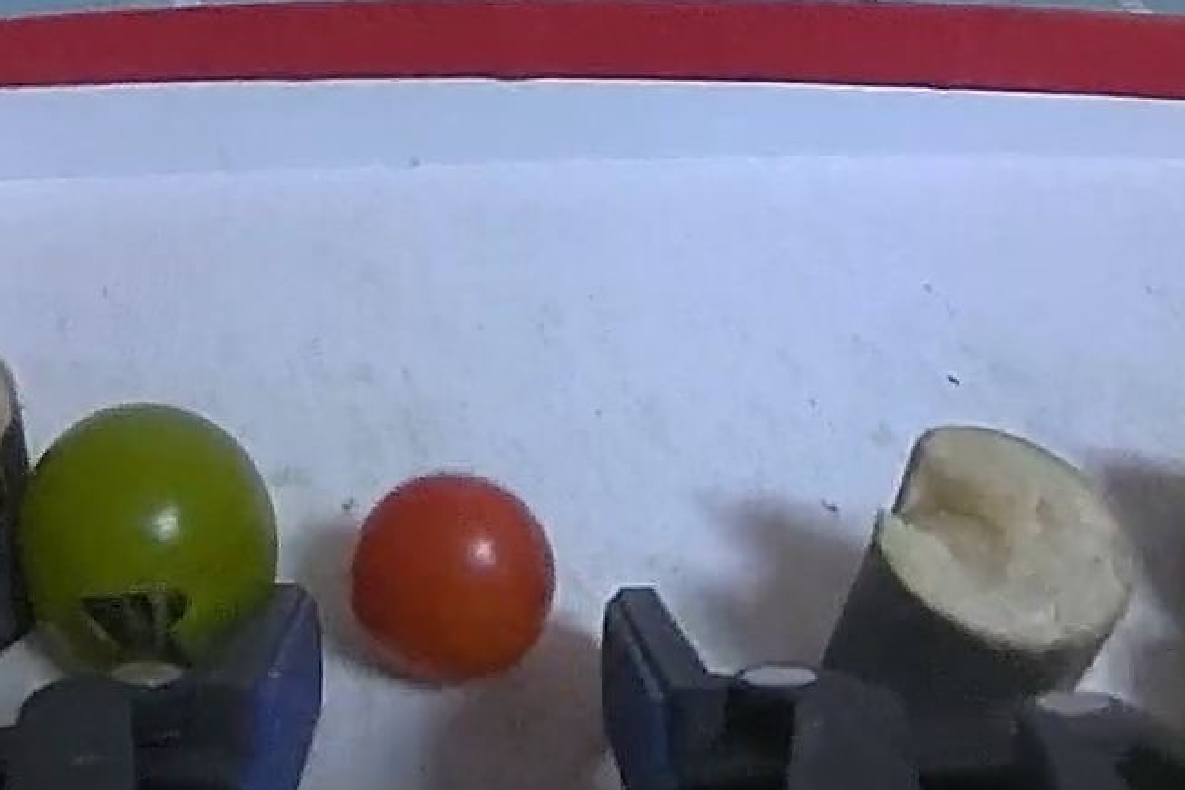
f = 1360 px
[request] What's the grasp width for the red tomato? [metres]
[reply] 0.025 metres
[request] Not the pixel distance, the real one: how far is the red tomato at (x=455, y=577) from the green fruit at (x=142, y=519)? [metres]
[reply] 0.038 metres
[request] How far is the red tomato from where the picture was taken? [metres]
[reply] 0.160 metres
